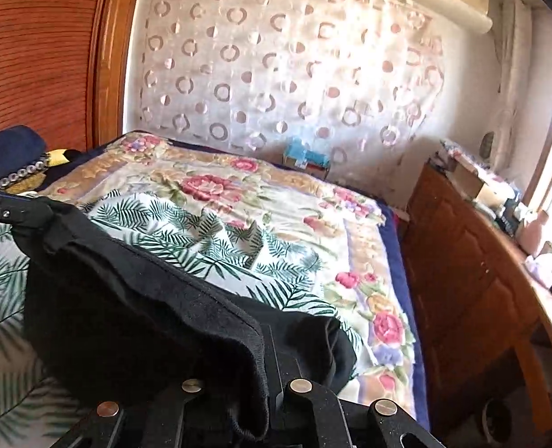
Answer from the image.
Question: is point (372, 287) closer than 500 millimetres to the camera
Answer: No

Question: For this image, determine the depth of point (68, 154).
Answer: Somewhere near 720 millimetres.

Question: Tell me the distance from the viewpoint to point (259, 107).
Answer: 1821 millimetres or so.

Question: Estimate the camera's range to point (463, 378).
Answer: That's 798 millimetres.

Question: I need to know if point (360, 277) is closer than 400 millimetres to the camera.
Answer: No

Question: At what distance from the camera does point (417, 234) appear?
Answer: That's 1647 millimetres.

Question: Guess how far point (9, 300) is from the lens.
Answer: Close to 195 millimetres.

